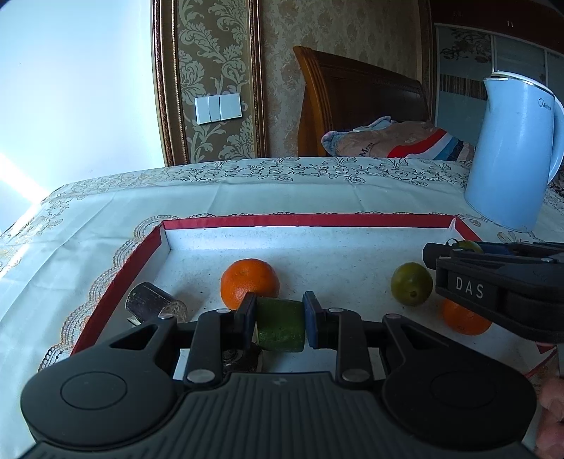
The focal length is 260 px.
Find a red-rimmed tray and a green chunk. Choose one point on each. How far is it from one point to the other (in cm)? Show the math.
Red-rimmed tray: pixel (133, 261), depth ≈ 20.1 cm
Green chunk: pixel (281, 325), depth ≈ 12.8 cm
Gap across the image ≈ 12.7 cm
Depth gap = 20.1 - 12.8 = 7.3 cm
Distance = √(gap across the image² + depth gap²) = √(12.7² + 7.3²) = 14.6 cm
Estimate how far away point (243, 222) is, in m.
0.249
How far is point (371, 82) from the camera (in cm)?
130.1
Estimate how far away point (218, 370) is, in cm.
6.3
